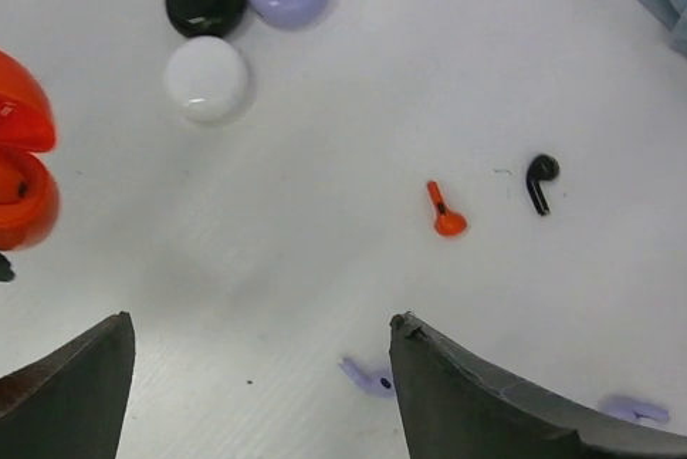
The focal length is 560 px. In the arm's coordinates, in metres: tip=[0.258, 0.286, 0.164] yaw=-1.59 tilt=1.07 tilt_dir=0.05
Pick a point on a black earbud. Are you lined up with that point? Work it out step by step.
Black earbud: pixel (544, 168)
Going straight down, the gripper lands at: (298, 343)
Offset right in the picture ≈ 0.130 m
Offset up in the picture ≈ 0.091 m
Picture right, in the arm's axes = (cos(yaw), sin(yaw)) = (cos(-1.59), sin(-1.59)) = (-0.019, -1.000)
Picture up, in the arm's axes = (-sin(yaw), cos(yaw)) = (1.000, -0.019)
Move = offset right · picture right + offset up · picture up = 0.130 · (-0.019, -1.000) + 0.091 · (1.000, -0.019) = (0.089, -0.132) m
Goal = tip + move = (0.258, 0.286) + (0.089, -0.132) = (0.347, 0.154) m
Length of the move = √(0.089² + (-0.132)²) = 0.159 m
Lined up (within 0.02 m)? 0.159 ≥ 0.02, so no
